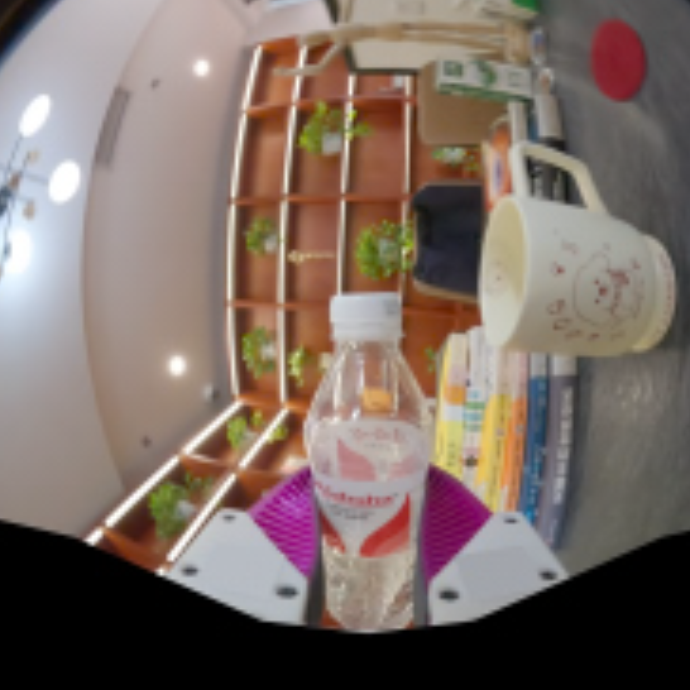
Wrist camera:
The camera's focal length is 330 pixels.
What's the depth of point x=551, y=487 in this frame? Tell me briefly. Answer: About 0.2 meters.
Range to point x=244, y=396? Tell me briefly. Answer: 2.7 meters.
Report the depth value at point x=271, y=195. Tell me briefly. Answer: 2.4 meters or so.
Is distance camera to point x=278, y=293 smaller than 4.3 meters? Yes or no? Answer: yes
Distance between point x=551, y=487 and point x=297, y=308 please
Answer in a sentence. Answer: It's about 2.3 meters.
Please report the distance between the lens and point x=271, y=161. Tell me briefly. Answer: Around 2.3 meters.
